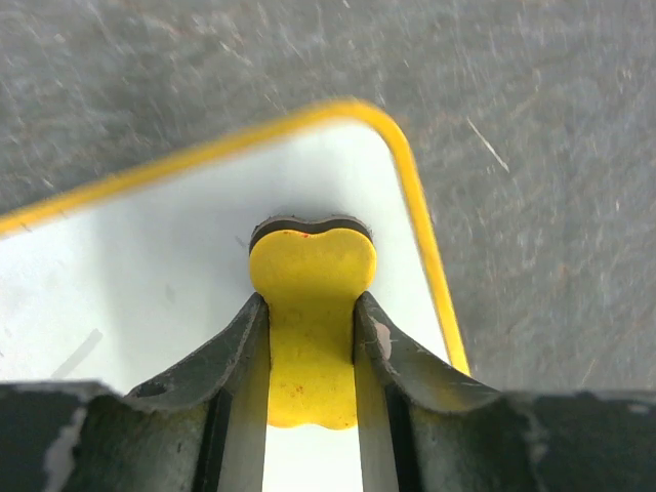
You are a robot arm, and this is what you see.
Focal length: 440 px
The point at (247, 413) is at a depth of 8.7 centimeters.
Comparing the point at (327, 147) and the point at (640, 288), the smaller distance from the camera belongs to the point at (327, 147).
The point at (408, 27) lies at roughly 33.3 centimeters from the camera.
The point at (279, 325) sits 13.3 centimeters from the camera.
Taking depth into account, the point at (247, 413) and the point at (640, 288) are 61.4 centimeters apart.
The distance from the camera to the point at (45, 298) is 16.5 centimeters.
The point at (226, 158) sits 14.7 centimeters from the camera.
